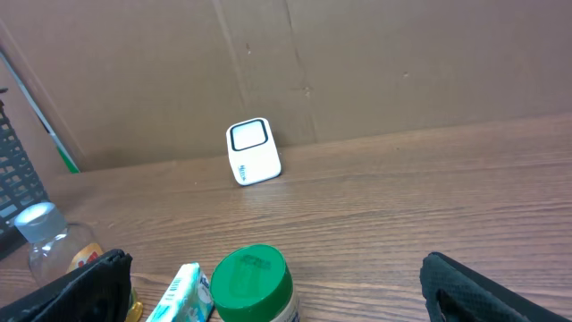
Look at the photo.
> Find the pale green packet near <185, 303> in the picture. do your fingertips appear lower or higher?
In the picture, the fingertips appear higher than the pale green packet near <185, 303>.
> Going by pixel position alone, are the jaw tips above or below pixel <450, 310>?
The jaw tips appear above pixel <450, 310> in the photo.
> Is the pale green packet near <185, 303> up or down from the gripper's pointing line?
It's down.
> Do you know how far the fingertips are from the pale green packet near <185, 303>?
That's about 22.7 cm.
